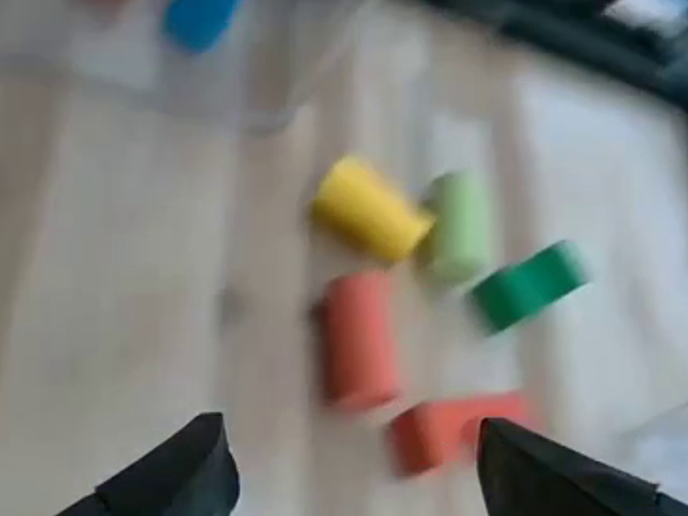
As seen in the picture, which way should the gripper move horizontally to make room between itself and the orange block near 437,426?
Options: right | left
left

Is the claw hovering to the right of the green cylinder near 458,203?
Options: No | Yes
No

If you start at the green cylinder near 458,203 and move toward the orange cylinder near 361,354 in the picture, do you go down or up?
Options: down | up
down

Relative to where the green cylinder near 458,203 is in the frame, is the orange block near 437,426 up or down?
Options: up | down
down

Can you tell me whether moving the gripper 40 centimetres forward would bring its fingertips beyond the green cylinder near 458,203?
Options: No | Yes
Yes

